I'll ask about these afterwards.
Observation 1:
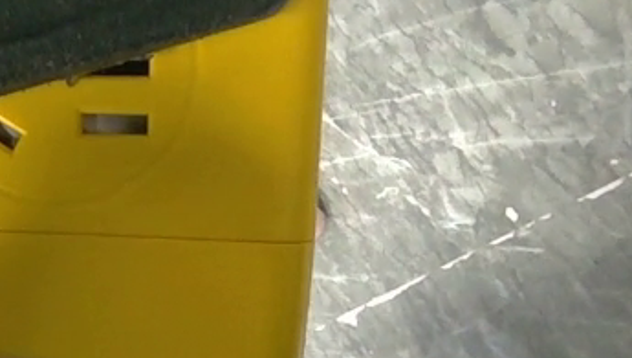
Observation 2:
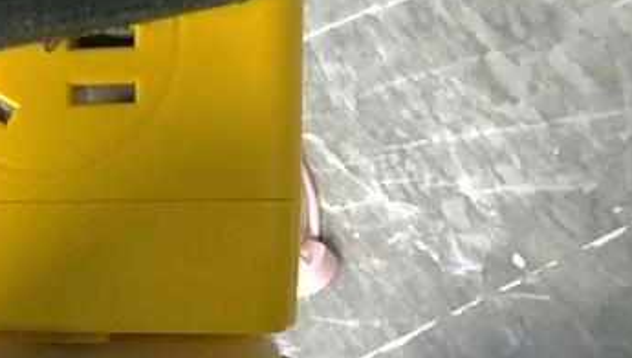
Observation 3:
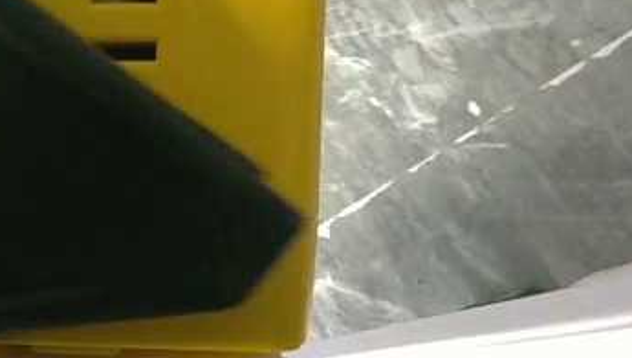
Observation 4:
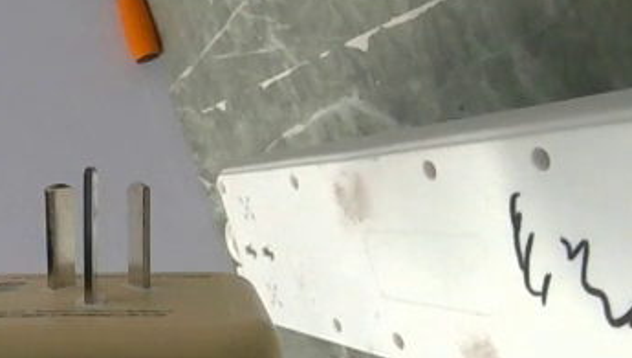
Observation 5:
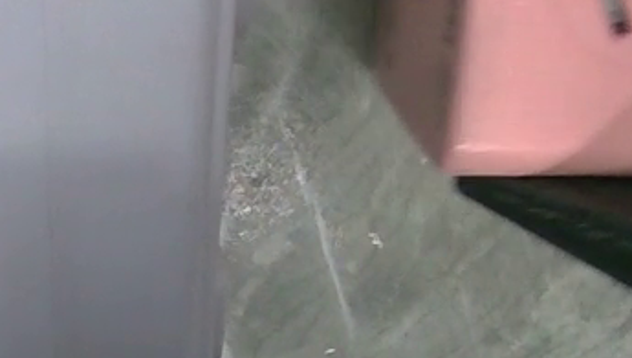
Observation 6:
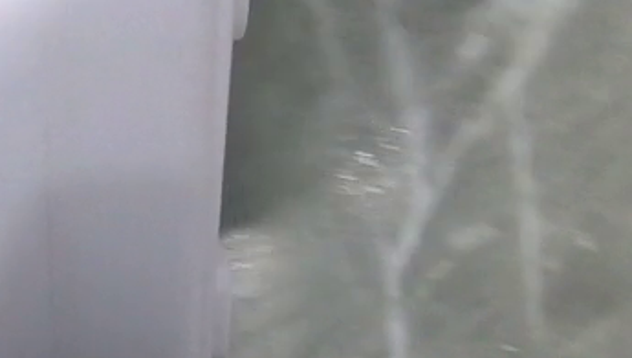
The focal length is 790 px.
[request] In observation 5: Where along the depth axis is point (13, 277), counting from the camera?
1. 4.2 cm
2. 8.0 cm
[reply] 2.
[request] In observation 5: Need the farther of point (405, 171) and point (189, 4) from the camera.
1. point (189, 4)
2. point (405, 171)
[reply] 2.
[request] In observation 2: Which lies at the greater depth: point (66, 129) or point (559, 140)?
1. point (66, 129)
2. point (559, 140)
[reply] 2.
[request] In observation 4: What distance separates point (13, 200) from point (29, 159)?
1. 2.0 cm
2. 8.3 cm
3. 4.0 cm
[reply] 3.
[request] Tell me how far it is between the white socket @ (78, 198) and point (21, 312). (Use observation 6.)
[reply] 1.5 cm
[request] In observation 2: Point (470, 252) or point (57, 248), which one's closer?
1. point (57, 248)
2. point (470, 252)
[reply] 1.
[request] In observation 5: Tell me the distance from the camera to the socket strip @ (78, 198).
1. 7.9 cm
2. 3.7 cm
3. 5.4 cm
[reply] 1.
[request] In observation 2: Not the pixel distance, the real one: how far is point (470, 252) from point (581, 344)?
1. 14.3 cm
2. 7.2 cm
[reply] 2.
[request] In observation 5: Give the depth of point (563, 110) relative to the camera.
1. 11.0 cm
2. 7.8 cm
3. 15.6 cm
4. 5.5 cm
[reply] 1.
